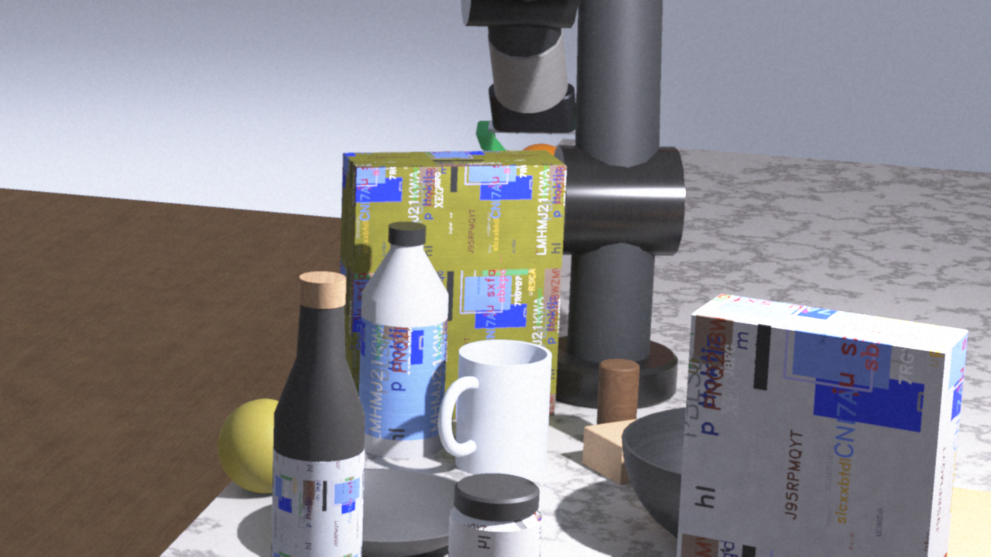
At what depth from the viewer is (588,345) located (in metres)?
2.154

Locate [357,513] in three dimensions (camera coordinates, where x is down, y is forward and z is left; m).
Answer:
(0.155, 1.653, 0.091)

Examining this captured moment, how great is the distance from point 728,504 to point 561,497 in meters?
0.331

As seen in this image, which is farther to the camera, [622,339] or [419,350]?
[622,339]

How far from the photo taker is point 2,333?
211.67 inches

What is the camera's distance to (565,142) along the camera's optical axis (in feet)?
10.625

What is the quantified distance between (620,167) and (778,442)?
22.54 inches

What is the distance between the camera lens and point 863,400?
1552 mm

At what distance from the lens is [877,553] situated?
157.1 centimetres

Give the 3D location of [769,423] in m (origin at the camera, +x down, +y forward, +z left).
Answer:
(0.091, 1.581, -0.172)

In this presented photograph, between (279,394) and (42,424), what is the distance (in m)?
0.496

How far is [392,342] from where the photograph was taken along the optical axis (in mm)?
1971

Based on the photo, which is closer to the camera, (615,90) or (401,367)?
(401,367)

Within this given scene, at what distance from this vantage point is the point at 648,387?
214.1cm

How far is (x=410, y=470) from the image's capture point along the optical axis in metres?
1.884

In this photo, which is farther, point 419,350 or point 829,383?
point 419,350

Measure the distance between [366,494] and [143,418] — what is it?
3.037 metres
